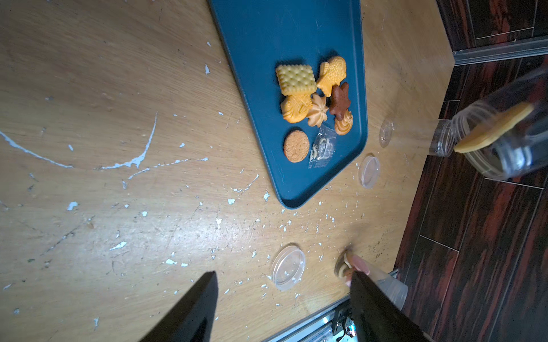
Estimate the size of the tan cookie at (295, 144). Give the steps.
Actual size ≈ 4.1 cm
Endpoints: (291, 132), (302, 160)
Apparent size = √((302 − 291)² + (160 − 132)²) = 30 px
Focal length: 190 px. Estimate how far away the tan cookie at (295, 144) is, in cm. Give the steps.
Distance = focal length × actual size ÷ apparent size = 190 × 4.1 ÷ 30 = 26.0 cm
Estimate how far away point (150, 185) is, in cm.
17.4
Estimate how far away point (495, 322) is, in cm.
53.6
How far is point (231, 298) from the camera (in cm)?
26.2
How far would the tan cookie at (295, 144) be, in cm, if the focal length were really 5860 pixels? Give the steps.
Distance = focal length × actual size ÷ apparent size = 5860 × 4.1 ÷ 30 = 800.9 cm
